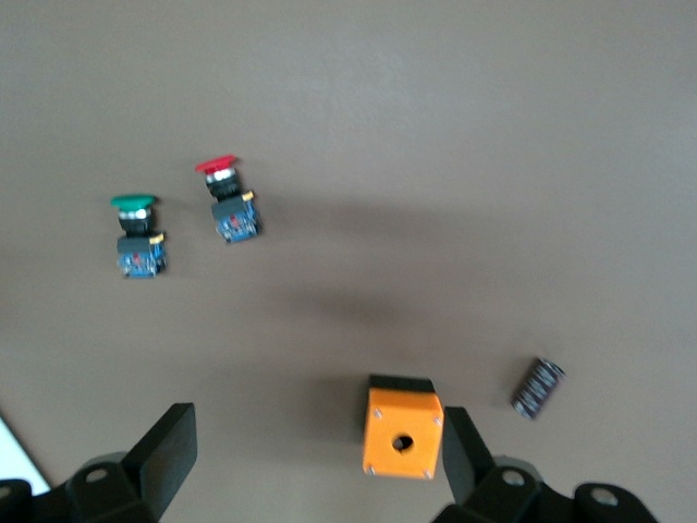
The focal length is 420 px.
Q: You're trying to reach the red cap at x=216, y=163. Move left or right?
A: The answer is left.
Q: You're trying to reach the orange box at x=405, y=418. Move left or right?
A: The answer is right.
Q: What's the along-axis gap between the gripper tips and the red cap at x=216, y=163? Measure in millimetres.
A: The red cap at x=216, y=163: 230 mm.
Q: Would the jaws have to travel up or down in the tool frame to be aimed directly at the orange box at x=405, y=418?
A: Go down.
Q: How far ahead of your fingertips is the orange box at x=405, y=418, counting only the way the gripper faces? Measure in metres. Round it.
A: I'd say 0.24 m.
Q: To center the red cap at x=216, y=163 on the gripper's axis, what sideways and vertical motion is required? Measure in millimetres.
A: It's 108 mm to the left and 123 mm up.
